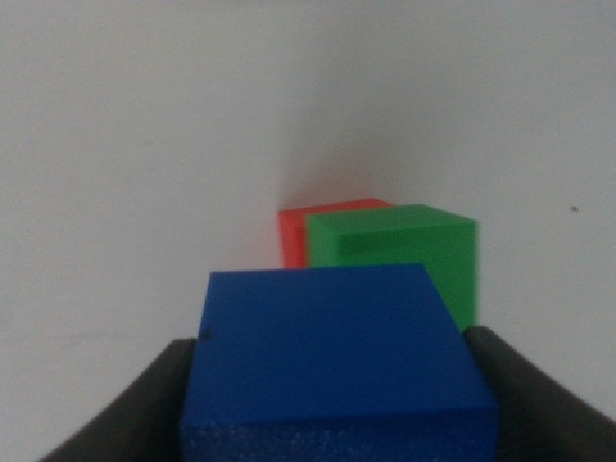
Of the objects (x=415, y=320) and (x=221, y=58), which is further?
(x=221, y=58)

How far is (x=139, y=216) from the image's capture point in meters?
0.265

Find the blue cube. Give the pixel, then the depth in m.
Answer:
(334, 362), 0.102 m

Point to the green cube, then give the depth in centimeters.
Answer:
(401, 250), 18.9 centimeters

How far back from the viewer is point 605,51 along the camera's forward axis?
293mm

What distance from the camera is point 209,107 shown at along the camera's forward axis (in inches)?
10.38

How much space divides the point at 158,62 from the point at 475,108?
5.96 inches

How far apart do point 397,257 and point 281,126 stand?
0.108m

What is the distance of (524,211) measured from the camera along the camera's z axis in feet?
0.976

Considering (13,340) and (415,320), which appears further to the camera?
(13,340)

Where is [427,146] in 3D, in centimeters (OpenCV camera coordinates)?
(5.9, -4.1, 28.4)

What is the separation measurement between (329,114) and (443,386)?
7.64 inches

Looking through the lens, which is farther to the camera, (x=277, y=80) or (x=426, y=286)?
(x=277, y=80)

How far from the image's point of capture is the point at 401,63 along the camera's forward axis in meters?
0.276

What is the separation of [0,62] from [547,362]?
0.990 ft

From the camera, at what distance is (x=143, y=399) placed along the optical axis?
0.091 meters

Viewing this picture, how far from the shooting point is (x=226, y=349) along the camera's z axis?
4.14 inches

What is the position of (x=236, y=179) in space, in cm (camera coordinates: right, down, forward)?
(-3.3, -2.4, 27.0)

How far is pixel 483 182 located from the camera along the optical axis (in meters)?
0.292
